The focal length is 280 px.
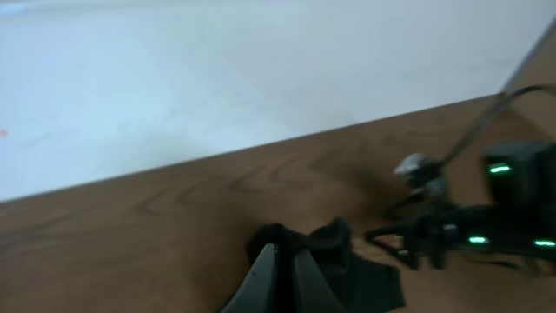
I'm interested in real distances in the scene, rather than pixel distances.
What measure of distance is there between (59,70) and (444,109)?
0.950 m

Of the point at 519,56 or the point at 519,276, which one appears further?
the point at 519,56

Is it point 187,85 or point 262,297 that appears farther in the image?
point 187,85

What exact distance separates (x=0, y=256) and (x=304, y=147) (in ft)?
2.117

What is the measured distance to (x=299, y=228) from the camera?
0.576 metres

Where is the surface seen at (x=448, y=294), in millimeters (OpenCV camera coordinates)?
(303, 247, 501)

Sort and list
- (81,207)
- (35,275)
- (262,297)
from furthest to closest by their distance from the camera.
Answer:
(81,207) → (35,275) → (262,297)

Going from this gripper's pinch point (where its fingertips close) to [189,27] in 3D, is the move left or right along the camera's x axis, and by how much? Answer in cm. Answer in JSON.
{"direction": "left", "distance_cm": 14.7}

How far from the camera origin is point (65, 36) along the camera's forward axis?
412 mm

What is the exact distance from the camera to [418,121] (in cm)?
81.6

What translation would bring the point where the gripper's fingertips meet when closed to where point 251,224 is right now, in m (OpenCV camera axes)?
(-0.057, 0.105, 0.481)

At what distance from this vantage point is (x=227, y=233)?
1.838 feet

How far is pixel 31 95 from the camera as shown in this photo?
0.456 meters

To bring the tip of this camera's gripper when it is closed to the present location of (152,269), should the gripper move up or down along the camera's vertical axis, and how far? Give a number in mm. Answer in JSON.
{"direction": "down", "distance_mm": 171}

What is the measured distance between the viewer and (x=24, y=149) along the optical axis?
52.0 centimetres

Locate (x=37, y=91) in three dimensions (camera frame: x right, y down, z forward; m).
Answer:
(-0.395, -0.106, 0.454)

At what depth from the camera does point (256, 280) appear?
2.64 inches

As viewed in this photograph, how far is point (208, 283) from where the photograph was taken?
19.58 inches

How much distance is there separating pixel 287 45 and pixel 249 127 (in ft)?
0.677

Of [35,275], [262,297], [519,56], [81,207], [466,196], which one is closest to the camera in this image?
[262,297]

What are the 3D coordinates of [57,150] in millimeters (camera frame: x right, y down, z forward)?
(-432, -12, 543)

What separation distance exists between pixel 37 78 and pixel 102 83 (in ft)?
0.285

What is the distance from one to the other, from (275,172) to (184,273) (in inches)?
11.31

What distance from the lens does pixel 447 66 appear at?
742 millimetres

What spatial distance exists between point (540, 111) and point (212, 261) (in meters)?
0.977

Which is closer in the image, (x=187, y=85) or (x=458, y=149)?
(x=187, y=85)

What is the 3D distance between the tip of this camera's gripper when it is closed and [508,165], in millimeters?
291
